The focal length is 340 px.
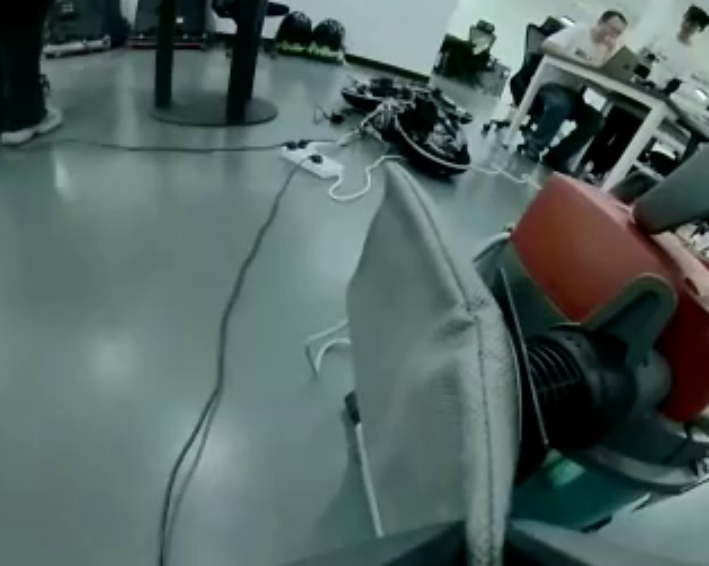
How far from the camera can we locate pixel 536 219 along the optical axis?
0.671 feet

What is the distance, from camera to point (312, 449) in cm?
46.0

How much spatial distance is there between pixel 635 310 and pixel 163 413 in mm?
570

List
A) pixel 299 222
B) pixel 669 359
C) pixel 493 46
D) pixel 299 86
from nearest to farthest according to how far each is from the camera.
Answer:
pixel 669 359
pixel 299 222
pixel 299 86
pixel 493 46

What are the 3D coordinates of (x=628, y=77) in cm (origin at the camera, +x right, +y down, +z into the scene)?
(140.3, -127.4, 142.8)

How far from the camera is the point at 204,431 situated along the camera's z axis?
1.521 feet

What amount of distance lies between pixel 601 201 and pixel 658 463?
186mm

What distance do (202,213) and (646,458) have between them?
96.4 centimetres

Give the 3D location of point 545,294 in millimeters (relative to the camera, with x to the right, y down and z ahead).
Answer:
(112, 4, 182)

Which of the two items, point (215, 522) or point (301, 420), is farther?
point (301, 420)

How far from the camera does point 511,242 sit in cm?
22.3

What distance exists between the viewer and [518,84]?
7.668 feet

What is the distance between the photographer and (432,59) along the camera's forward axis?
11.732 feet

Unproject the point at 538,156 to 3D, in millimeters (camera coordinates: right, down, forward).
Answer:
(1283, -1000, 2263)

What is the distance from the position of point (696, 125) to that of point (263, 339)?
189.6cm

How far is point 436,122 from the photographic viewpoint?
1.378 metres

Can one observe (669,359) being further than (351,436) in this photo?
No

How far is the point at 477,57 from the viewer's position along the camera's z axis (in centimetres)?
491.7

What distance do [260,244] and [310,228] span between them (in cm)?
13.7

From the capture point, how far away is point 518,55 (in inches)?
202.19

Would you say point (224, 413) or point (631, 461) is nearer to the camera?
point (631, 461)

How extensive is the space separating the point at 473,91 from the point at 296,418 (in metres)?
5.372

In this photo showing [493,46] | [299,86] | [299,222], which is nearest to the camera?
[299,222]
